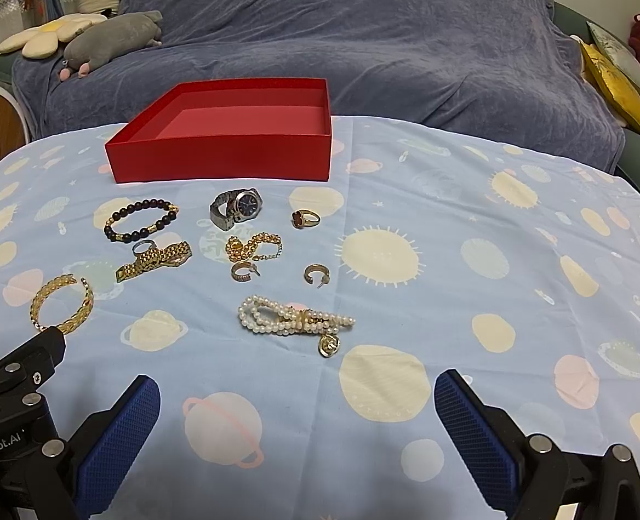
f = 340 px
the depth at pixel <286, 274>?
about 240 mm
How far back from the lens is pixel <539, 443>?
about 63 mm
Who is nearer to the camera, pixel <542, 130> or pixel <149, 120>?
pixel <149, 120>
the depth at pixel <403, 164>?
about 364 mm
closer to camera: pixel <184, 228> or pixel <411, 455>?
pixel <411, 455>
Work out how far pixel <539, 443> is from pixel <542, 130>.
about 1080 mm
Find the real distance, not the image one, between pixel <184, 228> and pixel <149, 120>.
about 229 mm
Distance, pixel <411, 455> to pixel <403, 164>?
about 302 mm
